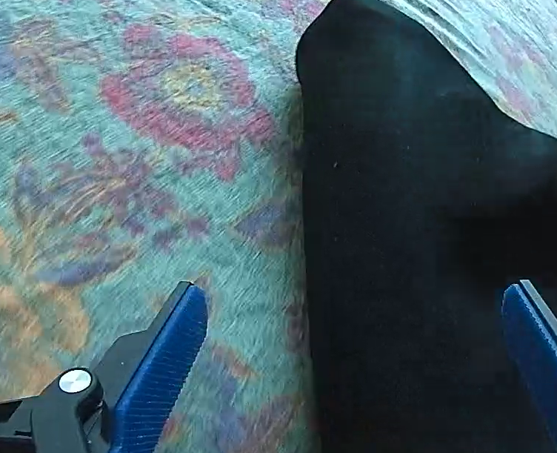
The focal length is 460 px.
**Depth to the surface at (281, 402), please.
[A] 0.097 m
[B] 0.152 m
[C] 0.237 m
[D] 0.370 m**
[B]

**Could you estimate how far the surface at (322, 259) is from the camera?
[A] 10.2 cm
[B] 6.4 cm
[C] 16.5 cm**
[C]

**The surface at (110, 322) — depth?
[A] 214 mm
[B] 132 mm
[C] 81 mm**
[B]

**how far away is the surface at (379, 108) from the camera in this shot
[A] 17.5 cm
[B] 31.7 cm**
[A]

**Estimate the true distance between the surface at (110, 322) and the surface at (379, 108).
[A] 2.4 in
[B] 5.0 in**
[B]

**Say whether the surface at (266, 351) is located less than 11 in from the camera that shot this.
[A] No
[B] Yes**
[B]

